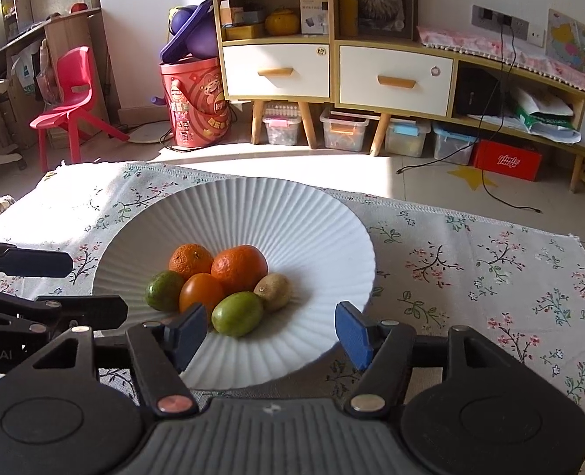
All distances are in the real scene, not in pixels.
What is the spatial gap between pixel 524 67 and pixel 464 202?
1.711 feet

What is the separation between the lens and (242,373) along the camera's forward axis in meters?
0.166

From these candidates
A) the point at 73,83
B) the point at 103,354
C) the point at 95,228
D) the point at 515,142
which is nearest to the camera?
the point at 103,354

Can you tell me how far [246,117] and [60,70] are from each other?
0.936 metres

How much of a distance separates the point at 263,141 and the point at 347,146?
0.321 meters

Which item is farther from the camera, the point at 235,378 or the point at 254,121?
the point at 254,121

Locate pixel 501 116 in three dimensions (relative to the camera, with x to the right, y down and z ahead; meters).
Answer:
(0.722, -0.407, 0.894)

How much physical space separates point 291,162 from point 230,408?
3.552 feet

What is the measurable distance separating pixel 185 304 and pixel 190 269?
33 mm

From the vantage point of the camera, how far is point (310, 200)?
0.284 meters

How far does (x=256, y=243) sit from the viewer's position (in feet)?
0.924

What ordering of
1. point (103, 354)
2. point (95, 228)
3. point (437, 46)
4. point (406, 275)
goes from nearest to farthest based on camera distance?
point (103, 354), point (406, 275), point (95, 228), point (437, 46)

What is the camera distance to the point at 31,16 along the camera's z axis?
1226mm

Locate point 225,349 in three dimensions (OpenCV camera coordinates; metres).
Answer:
(-0.041, 0.070, 0.192)

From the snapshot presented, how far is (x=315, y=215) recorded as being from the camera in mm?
275

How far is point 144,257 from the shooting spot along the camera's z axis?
0.824 feet

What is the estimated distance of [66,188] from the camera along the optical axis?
37.3 centimetres

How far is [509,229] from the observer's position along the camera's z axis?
1.032 feet

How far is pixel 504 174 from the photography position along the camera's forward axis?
1.021m

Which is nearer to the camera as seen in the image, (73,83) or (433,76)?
(433,76)

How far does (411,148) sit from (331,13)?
542 millimetres

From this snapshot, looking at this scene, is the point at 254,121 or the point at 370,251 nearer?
the point at 370,251

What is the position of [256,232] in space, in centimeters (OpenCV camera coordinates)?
(-3.2, -0.5, 28.6)
